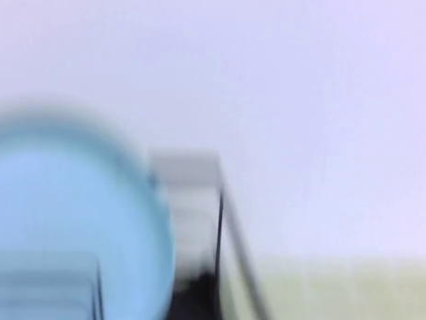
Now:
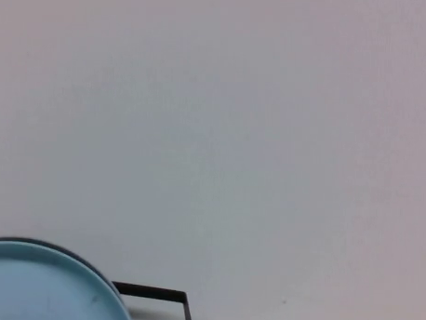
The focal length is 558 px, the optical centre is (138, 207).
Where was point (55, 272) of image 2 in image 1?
[74, 151]
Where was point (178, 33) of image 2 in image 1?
out of view
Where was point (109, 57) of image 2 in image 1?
out of view
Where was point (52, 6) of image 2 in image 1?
out of view
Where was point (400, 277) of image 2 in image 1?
out of view
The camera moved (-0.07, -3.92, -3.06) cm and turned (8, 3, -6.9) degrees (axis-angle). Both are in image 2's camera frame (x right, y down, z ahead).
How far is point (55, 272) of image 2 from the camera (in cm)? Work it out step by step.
In image 1: (74, 151)
Lens distortion: small
With the camera's turn undone = (74, 151) rotated by (-8, -3, 6.9) degrees = (47, 220)
Parallax in y = 220 − 272 = -52 px
Pixels from centre = 220 − 207 = 13 px
Depth = (focal length × move down − pixels from centre × move ahead) ÷ parallax = (558 × (-3.92) − 13 × (-3.06)) ÷ (-52) = (-2187.36 − (-39.78)) ÷ (-52) = -2147.58 ÷ (-52) = 41.3 cm
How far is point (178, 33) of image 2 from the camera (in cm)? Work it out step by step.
In image 1: out of view, so can't triangulate
Depth by eye ≈ 46.9 cm
